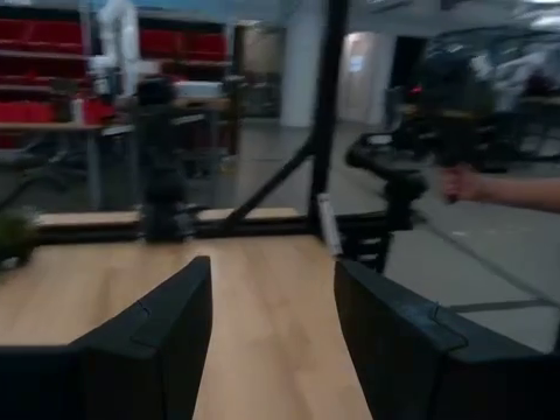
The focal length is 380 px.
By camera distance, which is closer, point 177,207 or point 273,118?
point 177,207

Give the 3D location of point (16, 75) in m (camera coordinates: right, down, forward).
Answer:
(-2.655, -1.364, 3.577)

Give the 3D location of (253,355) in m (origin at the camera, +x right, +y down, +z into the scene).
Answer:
(-0.038, 0.208, 0.535)

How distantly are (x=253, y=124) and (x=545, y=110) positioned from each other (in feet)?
13.073

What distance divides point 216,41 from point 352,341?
4487 millimetres

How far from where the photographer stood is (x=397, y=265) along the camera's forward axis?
2.705 metres

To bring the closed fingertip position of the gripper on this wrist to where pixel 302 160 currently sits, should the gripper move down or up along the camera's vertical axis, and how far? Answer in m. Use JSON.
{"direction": "up", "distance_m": 0.135}

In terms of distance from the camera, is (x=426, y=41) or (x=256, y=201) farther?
(x=426, y=41)

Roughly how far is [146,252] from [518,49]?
590.7 cm

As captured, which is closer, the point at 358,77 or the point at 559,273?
the point at 559,273

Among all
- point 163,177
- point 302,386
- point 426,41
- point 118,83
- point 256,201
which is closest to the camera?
point 302,386

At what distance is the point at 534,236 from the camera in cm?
343.3

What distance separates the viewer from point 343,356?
554mm

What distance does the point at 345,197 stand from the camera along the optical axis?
3841 mm

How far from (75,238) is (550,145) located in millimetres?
6217

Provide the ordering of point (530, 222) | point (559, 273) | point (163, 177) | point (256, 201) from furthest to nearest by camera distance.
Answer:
1. point (530, 222)
2. point (559, 273)
3. point (256, 201)
4. point (163, 177)

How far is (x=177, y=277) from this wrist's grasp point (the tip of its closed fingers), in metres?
0.033

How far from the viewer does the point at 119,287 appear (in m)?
0.655

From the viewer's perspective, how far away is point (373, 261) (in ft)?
3.371

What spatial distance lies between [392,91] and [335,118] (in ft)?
16.840

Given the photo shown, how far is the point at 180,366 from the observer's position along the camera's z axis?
0.069 m

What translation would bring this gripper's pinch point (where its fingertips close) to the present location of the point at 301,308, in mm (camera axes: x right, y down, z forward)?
(35, 150, 546)

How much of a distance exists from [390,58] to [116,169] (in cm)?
412.2

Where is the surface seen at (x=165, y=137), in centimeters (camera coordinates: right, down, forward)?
(-19.8, -12.5, 63.4)

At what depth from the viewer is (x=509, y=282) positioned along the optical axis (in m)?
2.599

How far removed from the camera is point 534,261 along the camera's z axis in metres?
2.941

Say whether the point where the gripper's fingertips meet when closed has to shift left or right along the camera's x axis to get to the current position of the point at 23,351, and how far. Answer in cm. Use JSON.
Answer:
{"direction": "left", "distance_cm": 2.4}
